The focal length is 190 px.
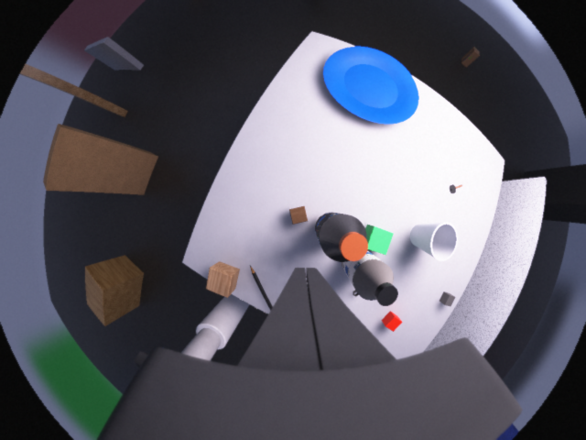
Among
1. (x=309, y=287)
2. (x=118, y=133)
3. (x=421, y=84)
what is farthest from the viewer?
(x=118, y=133)

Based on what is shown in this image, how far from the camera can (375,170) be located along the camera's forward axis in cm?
37.9

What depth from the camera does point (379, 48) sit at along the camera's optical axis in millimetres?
941

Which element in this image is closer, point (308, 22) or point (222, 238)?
point (222, 238)

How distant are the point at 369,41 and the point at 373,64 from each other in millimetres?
1189

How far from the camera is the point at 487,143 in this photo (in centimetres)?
34.3

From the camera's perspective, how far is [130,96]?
1093mm

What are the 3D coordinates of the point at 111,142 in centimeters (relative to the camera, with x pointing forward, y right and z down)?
(65.6, -99.3, -42.3)

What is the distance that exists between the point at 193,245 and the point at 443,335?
0.86m

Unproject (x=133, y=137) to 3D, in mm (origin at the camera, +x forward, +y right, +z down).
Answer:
(1108, -1329, -689)

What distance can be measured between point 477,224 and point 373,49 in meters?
0.55

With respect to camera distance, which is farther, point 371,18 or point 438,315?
point 371,18

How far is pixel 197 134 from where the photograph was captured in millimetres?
1070

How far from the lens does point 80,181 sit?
1.782 feet

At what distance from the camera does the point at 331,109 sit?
0.38 m

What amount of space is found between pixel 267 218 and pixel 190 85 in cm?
138.7

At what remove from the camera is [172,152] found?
3.573 feet
